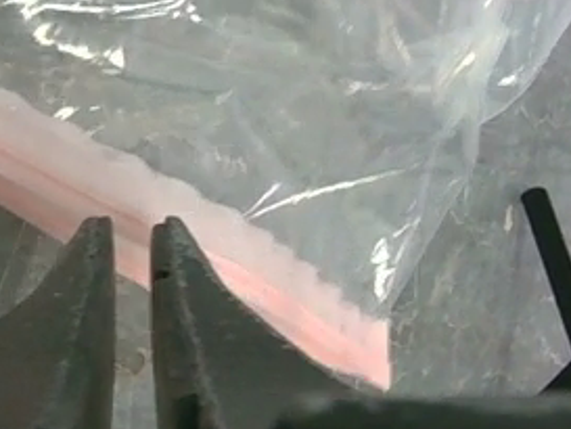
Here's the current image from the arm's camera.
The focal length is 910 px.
> Estimate the real-world distance between the spot at pixel (55, 155) and the spot at pixel (55, 344). I need it in mm. A rough figure will do.
approx. 78 mm
> From where the camera sits, does the spot at pixel (55, 155) lie nearer than the spot at pixel (367, 258)?
yes
> I want to know how far the spot at pixel (134, 26) is from the camera. I need it in mm. A rough figure will do.
approx. 171 mm
> Where along the depth axis is the spot at pixel (55, 344), counting from the camera? I need it in mm. A rough figure will do.
approx. 91 mm
> If I'm looking through this camera, how far away is the spot at pixel (70, 137)? I need it in mm. A rough figure will do.
approx. 166 mm
